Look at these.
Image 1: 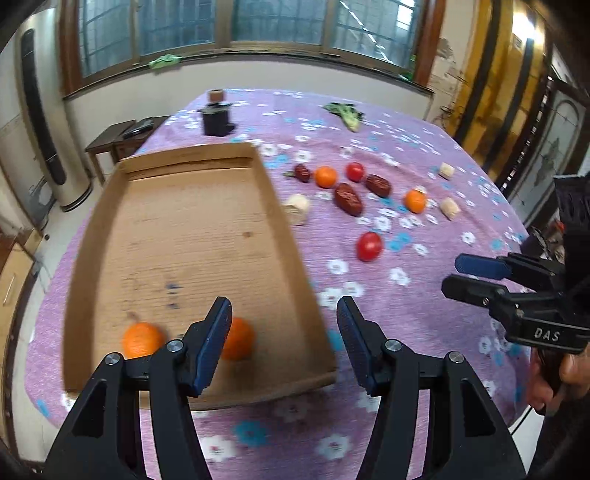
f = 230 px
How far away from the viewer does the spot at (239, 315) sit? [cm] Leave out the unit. 18.2
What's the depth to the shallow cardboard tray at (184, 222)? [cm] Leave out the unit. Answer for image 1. 23.8
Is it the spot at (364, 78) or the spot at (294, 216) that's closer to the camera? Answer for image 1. spot at (294, 216)
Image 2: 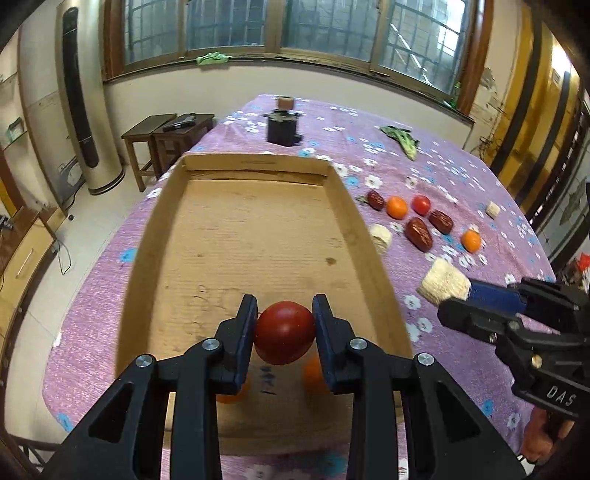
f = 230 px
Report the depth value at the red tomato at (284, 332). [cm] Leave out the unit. 9.6
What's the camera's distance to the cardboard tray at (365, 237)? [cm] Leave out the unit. 21.8
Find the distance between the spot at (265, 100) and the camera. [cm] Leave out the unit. 60.1
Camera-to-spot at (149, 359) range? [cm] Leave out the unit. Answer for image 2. 6.4
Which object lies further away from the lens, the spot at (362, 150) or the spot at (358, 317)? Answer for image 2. spot at (362, 150)
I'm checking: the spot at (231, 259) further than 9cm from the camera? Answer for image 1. yes
